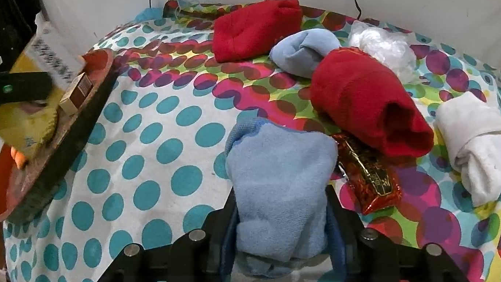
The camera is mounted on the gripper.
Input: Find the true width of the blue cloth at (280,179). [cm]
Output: 4.1 centimeters
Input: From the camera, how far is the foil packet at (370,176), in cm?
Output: 11.2 centimeters
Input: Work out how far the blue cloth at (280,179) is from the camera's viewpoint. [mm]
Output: 98 millimeters
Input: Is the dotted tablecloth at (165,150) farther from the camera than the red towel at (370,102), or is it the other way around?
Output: the dotted tablecloth
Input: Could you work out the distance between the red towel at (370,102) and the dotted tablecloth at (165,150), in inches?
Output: 6.0 inches
